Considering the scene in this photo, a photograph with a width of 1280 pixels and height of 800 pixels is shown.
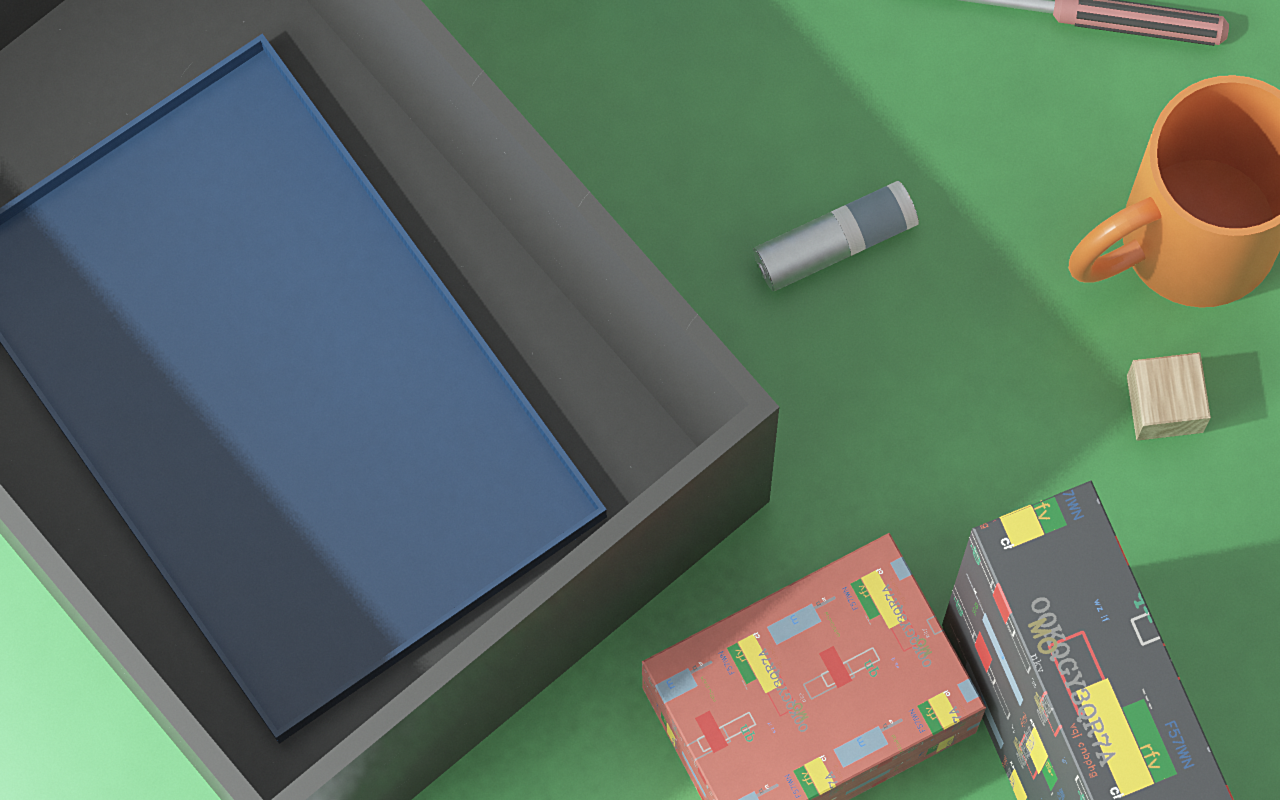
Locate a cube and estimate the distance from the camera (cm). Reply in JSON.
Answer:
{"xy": [1168, 396], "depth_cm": 187.9}

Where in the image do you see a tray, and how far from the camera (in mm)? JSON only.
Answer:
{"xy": [277, 389], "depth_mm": 1906}

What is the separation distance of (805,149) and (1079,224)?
0.405 ft

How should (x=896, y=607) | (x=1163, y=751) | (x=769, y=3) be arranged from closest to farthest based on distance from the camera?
(x=1163, y=751)
(x=896, y=607)
(x=769, y=3)

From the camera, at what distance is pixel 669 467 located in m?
1.900

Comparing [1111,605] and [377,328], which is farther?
[377,328]

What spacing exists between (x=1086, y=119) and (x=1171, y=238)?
0.372ft

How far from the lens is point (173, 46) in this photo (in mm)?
1947

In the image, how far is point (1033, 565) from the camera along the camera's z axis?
169.3cm

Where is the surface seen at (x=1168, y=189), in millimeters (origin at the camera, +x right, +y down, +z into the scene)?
(230, -91, 1927)

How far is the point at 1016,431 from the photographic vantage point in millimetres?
1906

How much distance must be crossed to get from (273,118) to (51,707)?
274 millimetres

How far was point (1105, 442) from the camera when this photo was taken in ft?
6.248

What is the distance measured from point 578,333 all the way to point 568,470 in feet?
0.205

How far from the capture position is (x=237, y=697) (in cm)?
187.7

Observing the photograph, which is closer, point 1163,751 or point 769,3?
point 1163,751

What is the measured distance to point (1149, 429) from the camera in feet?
6.186

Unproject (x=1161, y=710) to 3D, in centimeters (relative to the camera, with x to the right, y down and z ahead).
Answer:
(19.7, 11.7, 167.9)

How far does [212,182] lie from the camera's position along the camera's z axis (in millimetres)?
1928
